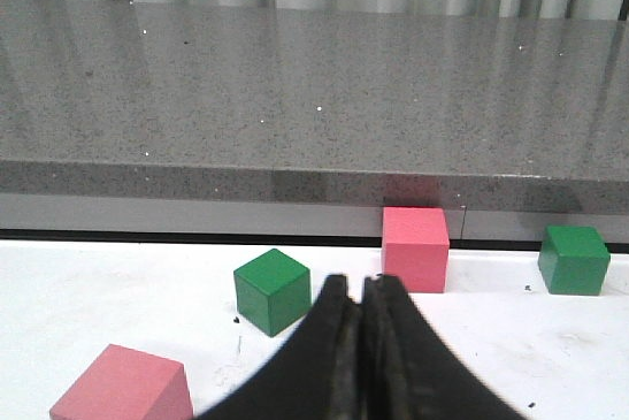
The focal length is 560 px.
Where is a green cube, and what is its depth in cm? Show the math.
Position in the image: (271, 284)
Endpoints: (241, 312), (304, 267)
Size in pixels = sqrt((304 - 241)^2 + (312 - 267)^2) = 77 px
Actual size: about 7.0 cm
Depth = focal length * actual size / size in pixels = 560 * 7.0 / 77 = 50.9 cm
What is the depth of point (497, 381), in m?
0.456
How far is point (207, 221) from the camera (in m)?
0.591
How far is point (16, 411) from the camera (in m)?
0.416
